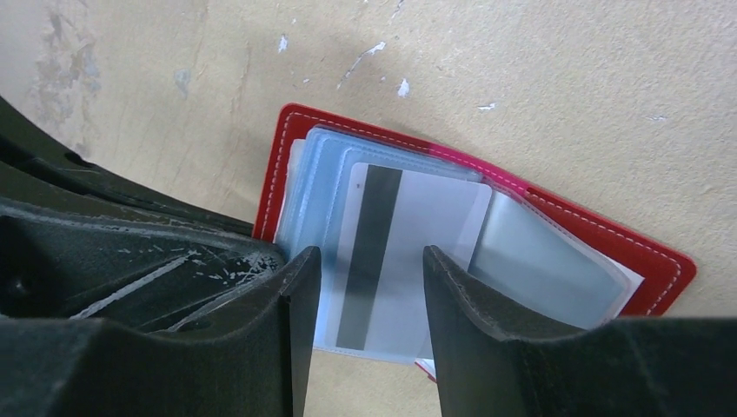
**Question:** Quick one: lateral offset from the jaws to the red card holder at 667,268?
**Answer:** 10.1 cm right.

